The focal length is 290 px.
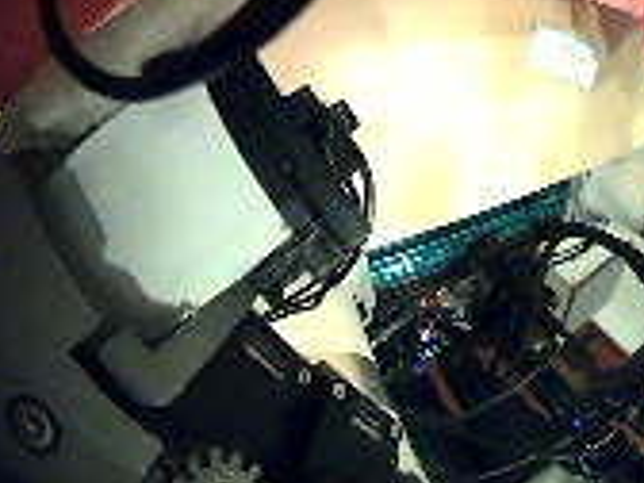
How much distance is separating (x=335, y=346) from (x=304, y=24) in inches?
8.86

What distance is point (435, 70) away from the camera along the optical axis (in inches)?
6.65

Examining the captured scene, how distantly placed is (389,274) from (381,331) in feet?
0.40

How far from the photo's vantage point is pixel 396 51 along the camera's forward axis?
0.16 metres

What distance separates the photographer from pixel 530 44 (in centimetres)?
15.8

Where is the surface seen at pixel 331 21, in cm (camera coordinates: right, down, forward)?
(0.0, -13.1, 14.3)

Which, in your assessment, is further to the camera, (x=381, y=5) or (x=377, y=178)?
(x=377, y=178)

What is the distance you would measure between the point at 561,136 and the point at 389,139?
20.0 centimetres

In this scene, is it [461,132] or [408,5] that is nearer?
[408,5]

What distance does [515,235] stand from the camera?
1.176ft

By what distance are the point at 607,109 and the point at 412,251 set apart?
299 mm

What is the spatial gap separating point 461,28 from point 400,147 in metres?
0.10

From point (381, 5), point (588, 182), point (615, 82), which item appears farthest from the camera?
point (588, 182)

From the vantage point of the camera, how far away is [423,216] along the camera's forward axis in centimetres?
24.6

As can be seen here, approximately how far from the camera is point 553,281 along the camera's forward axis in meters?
0.94

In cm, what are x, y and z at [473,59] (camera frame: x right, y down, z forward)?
(10.9, -13.2, 16.5)

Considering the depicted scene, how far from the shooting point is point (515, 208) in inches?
12.83

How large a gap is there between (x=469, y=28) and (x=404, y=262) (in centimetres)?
25.8

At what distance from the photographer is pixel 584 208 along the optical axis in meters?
0.32

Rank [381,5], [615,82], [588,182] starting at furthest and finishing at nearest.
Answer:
[588,182]
[615,82]
[381,5]

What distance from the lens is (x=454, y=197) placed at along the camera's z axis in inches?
9.45

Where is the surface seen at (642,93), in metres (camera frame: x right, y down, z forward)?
(0.427, -0.169, 0.199)

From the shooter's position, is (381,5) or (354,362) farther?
(354,362)
